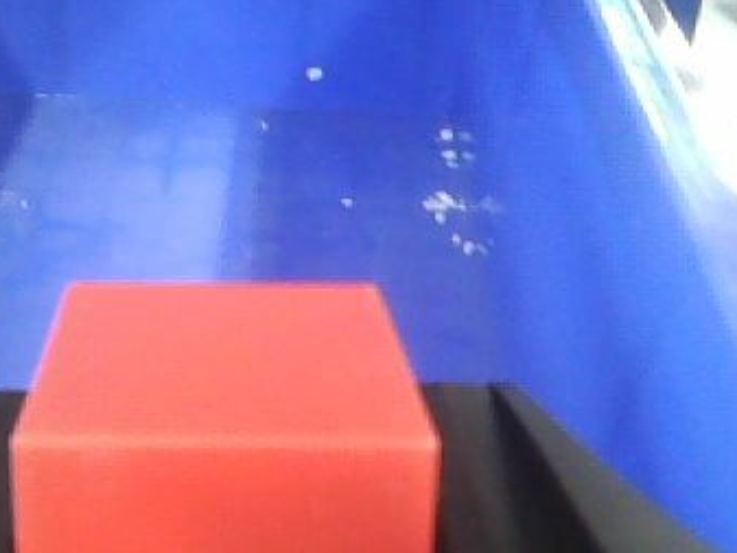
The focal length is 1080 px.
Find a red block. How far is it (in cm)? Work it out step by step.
Location: (224, 499)
Edge pixels: (12, 504), (438, 504)
Apparent span = 438 − 12 = 426 px
Actual span ≈ 3.2 cm
Distance from the camera = focal length × actual span ÷ apparent span = 1080 × 3.2 ÷ 426 = 8.1 cm
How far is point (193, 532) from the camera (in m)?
0.08
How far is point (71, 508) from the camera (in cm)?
8.1
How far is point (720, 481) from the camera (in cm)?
24.5
